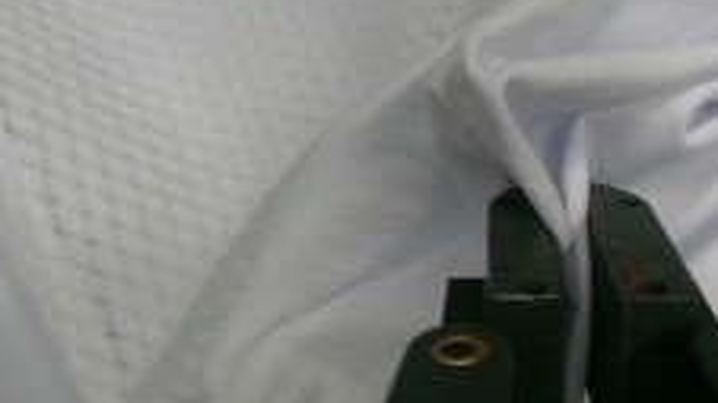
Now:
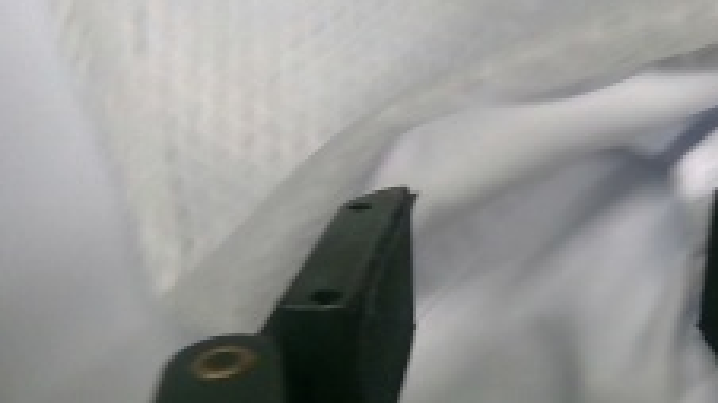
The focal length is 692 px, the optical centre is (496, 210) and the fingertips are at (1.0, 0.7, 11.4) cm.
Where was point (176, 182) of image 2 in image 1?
[95, 300]
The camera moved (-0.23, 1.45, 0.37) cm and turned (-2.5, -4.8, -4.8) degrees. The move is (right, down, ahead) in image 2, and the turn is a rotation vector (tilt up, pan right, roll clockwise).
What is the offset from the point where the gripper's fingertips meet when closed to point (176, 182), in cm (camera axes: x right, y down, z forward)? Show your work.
In image 1: (95, 300)
Lens distortion: small
Corrected for the turn = (95, 300) rotated by (2.5, 4.8, 4.8) degrees = (166, 236)
Parallax in y = 236 - 182 = 54 px
Pixels from centre = 236 - 210 = 26 px
Depth = (focal length × move down - pixels from centre × move ahead) / parallax = (692 × 1.45 - 26 × 0.37) / 54 = (1003.4 - 9.62) / 54 = 993.78 / 54 = 18.4 cm
Right of the camera = (x - centre x) × depth / focal length = (176 - 496) × 18.4 / 692 = -8.5 cm
Down from the camera = (y - centre y) × depth / focal length = (182 - 210) × 18.4 / 692 = -0.7 cm
Offset = (right, down, depth) - fingertips = (-8.5, -0.7, 18.4) - (1.0, 0.7, 11.4) = (-9.5, -1.4, 7.0) cm
Between the fingers? no
